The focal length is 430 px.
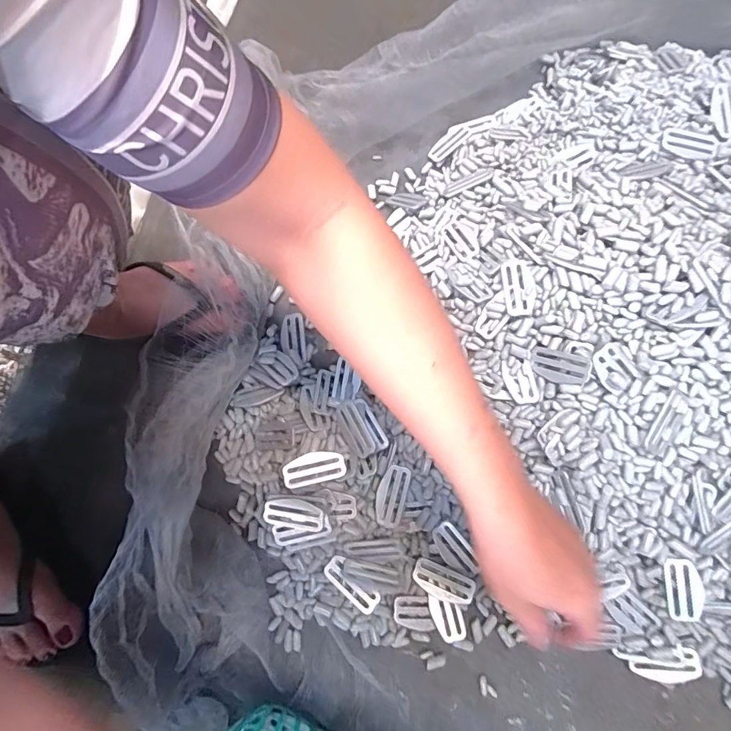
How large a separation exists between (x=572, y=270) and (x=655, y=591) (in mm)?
311

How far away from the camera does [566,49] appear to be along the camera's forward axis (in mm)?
576

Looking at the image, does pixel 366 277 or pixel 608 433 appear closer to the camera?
pixel 366 277

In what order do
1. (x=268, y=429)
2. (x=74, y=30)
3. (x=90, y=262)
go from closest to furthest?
(x=74, y=30) → (x=90, y=262) → (x=268, y=429)

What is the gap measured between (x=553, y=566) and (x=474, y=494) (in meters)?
0.063

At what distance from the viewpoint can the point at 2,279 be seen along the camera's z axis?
0.634 feet

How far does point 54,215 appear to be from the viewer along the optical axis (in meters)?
0.191

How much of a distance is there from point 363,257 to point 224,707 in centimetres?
43.3

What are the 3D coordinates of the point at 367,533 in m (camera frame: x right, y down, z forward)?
(0.002, 0.168, 0.435)

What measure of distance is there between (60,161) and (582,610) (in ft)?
1.179

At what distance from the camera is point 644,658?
40.3cm

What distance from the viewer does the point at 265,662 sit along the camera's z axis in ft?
1.345

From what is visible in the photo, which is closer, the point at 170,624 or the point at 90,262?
the point at 90,262

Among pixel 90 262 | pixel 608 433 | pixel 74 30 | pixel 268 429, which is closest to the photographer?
pixel 74 30

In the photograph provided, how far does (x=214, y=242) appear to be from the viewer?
0.485 m

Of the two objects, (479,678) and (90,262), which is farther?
(479,678)

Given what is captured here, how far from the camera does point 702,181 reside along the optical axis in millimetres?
442

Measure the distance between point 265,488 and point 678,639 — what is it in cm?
41.8

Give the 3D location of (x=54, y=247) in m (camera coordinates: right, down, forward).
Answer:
(-0.145, -0.055, 0.202)

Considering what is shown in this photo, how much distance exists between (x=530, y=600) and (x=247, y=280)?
15.43 inches

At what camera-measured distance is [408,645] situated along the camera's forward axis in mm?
424

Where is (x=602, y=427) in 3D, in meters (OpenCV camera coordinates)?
(0.212, 0.055, 0.389)

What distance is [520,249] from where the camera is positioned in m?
0.451
